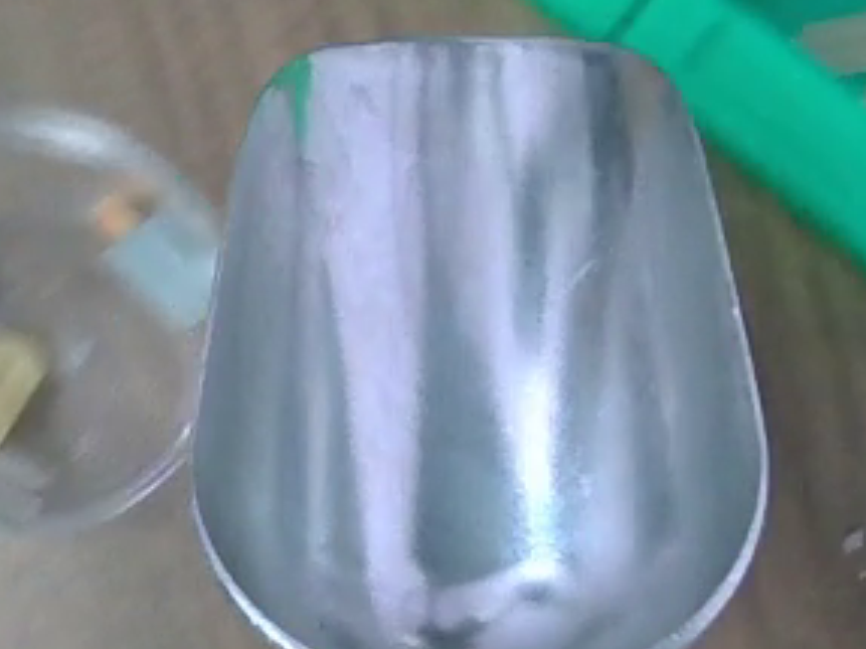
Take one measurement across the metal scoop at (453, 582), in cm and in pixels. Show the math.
Physical size: about 4.8 cm
Endpoints: (224, 582), (737, 582)
Apparent size = 737 - 224 = 513 px
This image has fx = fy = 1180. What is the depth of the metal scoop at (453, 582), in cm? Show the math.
Depth = focal length * physical size / apparent size = 1180 * 4.8 / 513 = 11.0 cm
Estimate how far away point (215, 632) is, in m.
0.28
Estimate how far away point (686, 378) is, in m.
0.12
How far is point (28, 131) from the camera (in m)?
0.29
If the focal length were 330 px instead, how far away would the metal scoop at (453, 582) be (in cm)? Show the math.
Depth = focal length * physical size / apparent size = 330 * 4.8 / 513 = 3.1 cm
